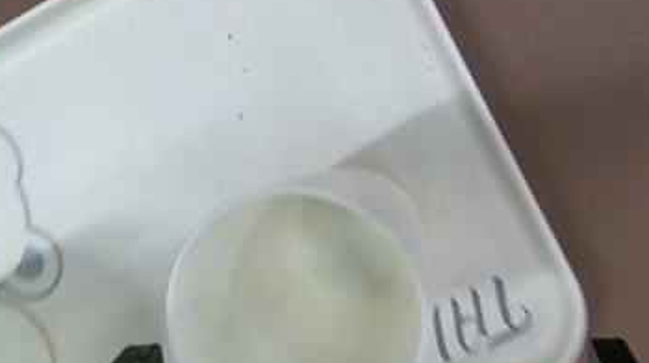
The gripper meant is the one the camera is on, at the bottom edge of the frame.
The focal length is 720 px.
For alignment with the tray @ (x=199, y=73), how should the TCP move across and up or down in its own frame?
7.8 centimeters left, then 5.3 centimeters up.

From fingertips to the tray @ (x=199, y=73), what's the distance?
Roughly 16.0 centimeters.

